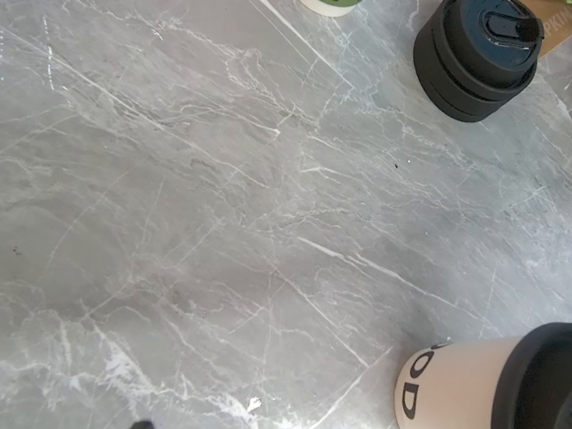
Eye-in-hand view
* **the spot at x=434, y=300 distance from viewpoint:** 273 mm.
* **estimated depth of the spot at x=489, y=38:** 270 mm.
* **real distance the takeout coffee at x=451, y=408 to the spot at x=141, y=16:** 270 mm.
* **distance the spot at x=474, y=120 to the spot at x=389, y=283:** 152 mm.
